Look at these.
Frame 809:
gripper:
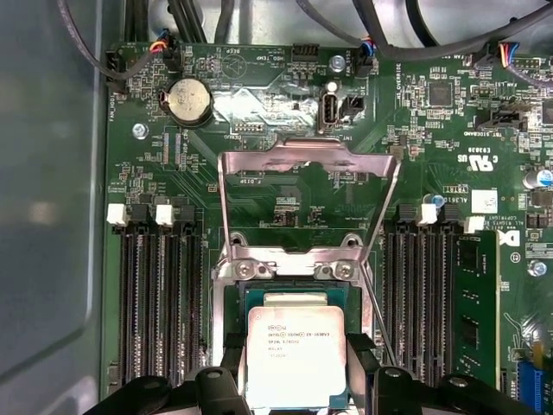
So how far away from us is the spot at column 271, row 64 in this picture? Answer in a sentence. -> The estimated depth of the spot at column 271, row 64 from the camera is 167 mm.
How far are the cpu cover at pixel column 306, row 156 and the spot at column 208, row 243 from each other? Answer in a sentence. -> Going straight from the cpu cover at pixel column 306, row 156 to the spot at column 208, row 243 covers 75 mm.
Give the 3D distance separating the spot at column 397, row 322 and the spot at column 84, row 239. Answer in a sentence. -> Going straight from the spot at column 397, row 322 to the spot at column 84, row 239 covers 149 mm.
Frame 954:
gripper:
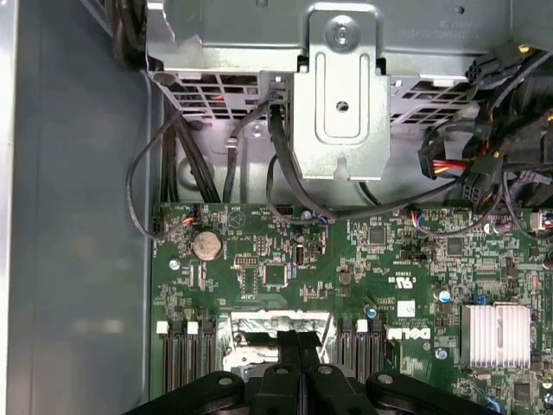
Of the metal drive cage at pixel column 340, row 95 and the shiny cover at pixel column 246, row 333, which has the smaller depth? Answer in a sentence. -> Of the shiny cover at pixel column 246, row 333 and the metal drive cage at pixel column 340, row 95, the one nearer the lens is the metal drive cage.
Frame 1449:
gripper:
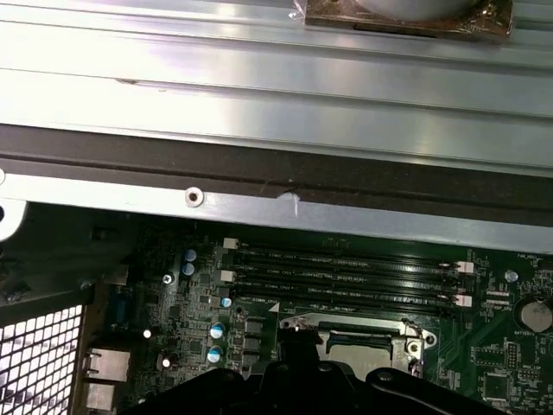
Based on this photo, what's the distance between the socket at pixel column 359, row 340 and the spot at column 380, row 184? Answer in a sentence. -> A straight line from the socket at pixel column 359, row 340 to the spot at column 380, row 184 would be 165 mm long.
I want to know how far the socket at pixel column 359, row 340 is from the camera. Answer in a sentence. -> The z-distance from the camera to the socket at pixel column 359, row 340 is 218 mm.
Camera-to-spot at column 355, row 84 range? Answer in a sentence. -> As far as I can tell, the spot at column 355, row 84 is 263 mm from the camera.
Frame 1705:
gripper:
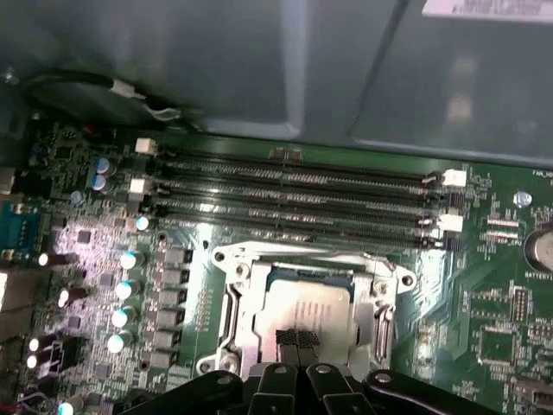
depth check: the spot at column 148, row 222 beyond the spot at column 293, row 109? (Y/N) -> Y
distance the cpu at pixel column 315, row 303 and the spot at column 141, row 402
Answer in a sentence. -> The cpu at pixel column 315, row 303 and the spot at column 141, row 402 are 99 mm apart.
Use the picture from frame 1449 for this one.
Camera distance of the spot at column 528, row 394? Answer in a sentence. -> Along the camera's viewing axis, the spot at column 528, row 394 is 219 mm out.
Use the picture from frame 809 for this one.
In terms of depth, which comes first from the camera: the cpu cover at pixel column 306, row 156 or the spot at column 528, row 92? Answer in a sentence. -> Looking at the cpu cover at pixel column 306, row 156 and the spot at column 528, row 92, the camera sits closer to the cpu cover at pixel column 306, row 156.
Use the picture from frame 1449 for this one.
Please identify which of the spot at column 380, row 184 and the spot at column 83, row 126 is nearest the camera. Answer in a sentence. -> Between the spot at column 380, row 184 and the spot at column 83, row 126, the one more in the foreground is the spot at column 380, row 184.
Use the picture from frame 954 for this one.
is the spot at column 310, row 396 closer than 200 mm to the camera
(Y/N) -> Y
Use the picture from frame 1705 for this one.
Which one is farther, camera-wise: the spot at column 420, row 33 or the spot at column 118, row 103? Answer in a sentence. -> Comparing how far the spot at column 420, row 33 and the spot at column 118, row 103 are from the camera, the farther is the spot at column 118, row 103.
